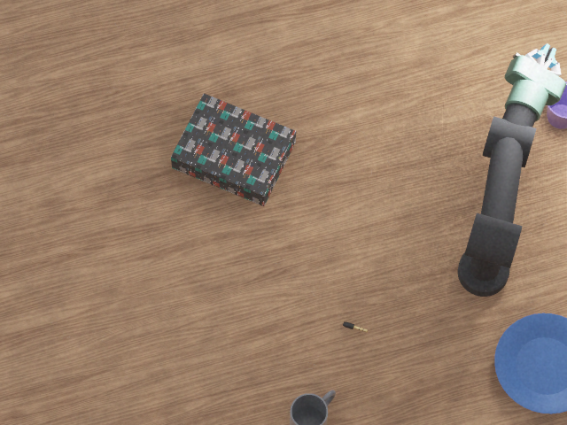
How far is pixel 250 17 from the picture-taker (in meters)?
4.09

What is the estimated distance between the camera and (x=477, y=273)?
12.469 feet

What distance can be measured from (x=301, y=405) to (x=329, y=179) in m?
0.50

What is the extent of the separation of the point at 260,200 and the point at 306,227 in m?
0.11

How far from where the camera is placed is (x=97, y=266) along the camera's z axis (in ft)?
12.69

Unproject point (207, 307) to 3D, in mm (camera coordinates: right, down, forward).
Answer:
(-154, 193, 3836)

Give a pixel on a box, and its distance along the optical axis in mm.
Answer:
[233,150], 3905 mm

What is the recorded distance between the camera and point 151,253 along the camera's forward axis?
3.88 metres

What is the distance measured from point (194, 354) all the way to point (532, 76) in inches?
34.25

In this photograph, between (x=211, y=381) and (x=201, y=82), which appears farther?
(x=201, y=82)

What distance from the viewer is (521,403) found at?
12.274 feet

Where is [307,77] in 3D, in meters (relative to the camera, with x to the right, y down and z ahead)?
(0.052, -0.289, 4.035)

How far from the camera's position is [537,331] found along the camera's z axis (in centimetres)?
381.3

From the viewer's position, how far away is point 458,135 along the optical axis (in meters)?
3.99

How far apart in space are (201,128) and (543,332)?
81.8 centimetres

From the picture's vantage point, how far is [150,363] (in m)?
3.79

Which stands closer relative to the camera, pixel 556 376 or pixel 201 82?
pixel 556 376
